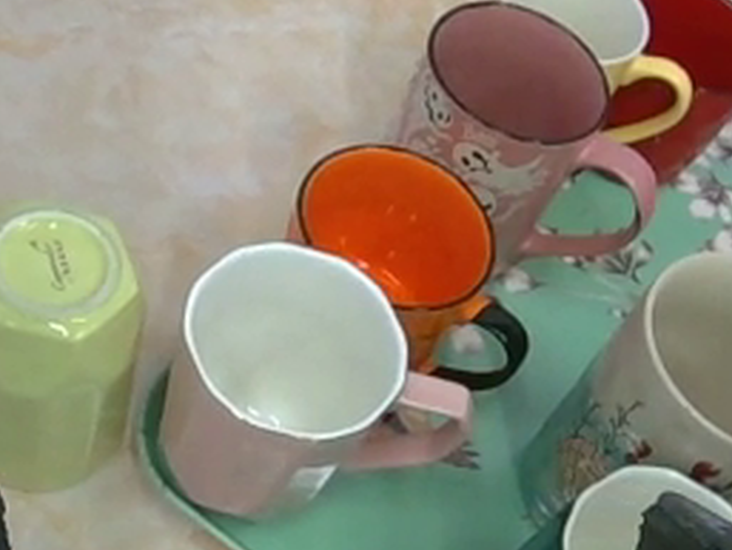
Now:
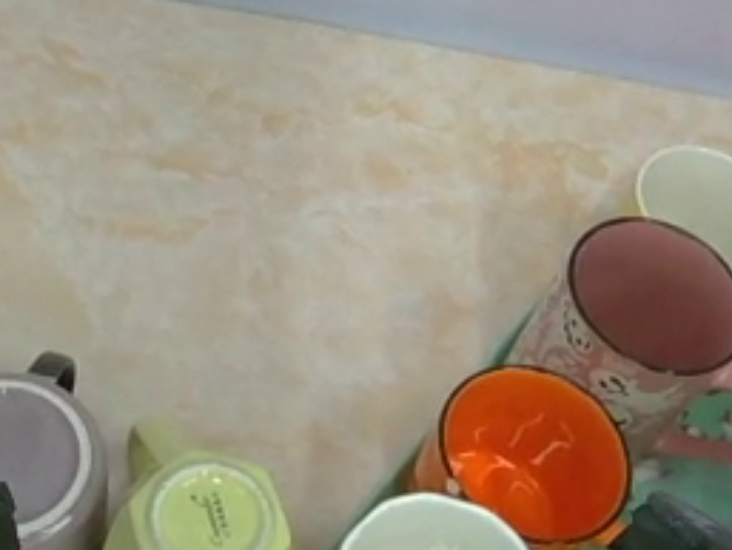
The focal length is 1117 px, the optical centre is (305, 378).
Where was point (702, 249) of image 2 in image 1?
[562, 32]
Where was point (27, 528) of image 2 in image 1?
out of view
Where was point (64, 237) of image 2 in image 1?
out of view
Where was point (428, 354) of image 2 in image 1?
[294, 170]
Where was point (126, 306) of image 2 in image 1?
out of view
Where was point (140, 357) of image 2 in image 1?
out of view
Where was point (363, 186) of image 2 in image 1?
[226, 12]
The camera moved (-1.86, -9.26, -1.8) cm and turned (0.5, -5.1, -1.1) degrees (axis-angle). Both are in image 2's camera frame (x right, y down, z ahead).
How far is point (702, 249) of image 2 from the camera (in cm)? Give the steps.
In image 1: (562, 32)
Lens distortion: small
Without the rotation = (562, 32) rotated by (-0.5, 5.1, 1.1) degrees = (675, 40)
Disparity in y = 40 - 249 = -209 px
Pixels from centre = 40 - 378 = -338 px
Depth = (focal length * move down - pixels from centre * move ahead) / disparity = (1117 * (-9.26) - (-338) * (-1.8)) / (-209) = (-10343.42 - 608.4) / (-209) = -10951.82 / (-209) = 52.4 cm
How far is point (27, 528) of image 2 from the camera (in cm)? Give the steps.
In image 1: out of view, so can't triangulate
Estimated depth ≈ 43.4 cm
